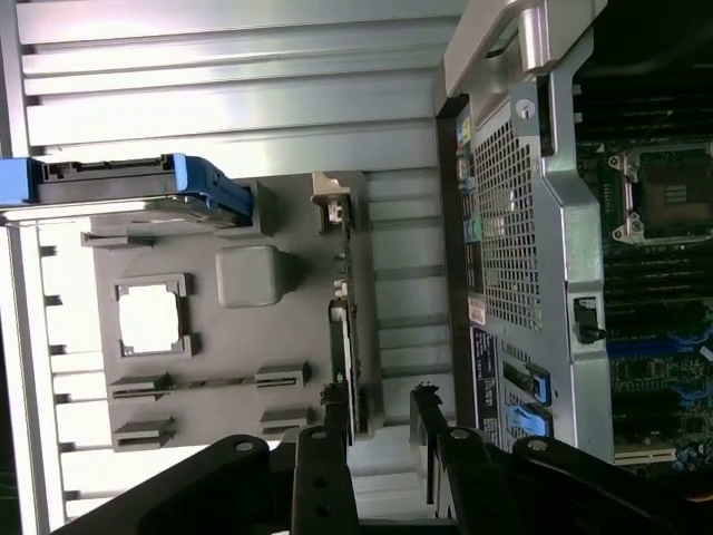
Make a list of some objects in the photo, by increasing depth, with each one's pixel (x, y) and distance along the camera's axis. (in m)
silver computer case: [516, 62]; 0.212 m
green motherboard: [656, 202]; 0.333 m

